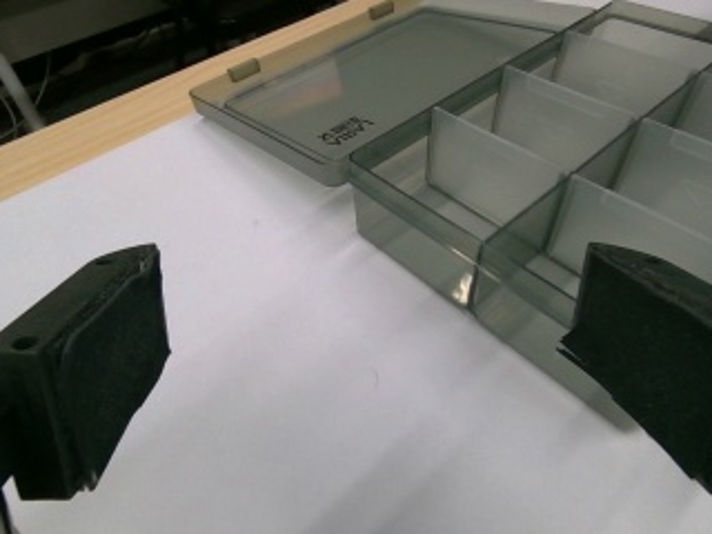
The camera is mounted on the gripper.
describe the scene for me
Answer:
An open, see-through grey plastic case with divided compartments sits on a white surface, with its lid folded back. Two black gripper fingers reach in from the left and right edges. A strip of light wood and a dark background are visible at the top left.
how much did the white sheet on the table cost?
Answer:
Can't tell from the photo.
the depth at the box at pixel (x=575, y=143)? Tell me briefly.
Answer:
The box at pixel (x=575, y=143) has a depth from the camera of 21.9 centimetres.
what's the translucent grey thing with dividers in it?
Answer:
A plastic compartment organizer box.
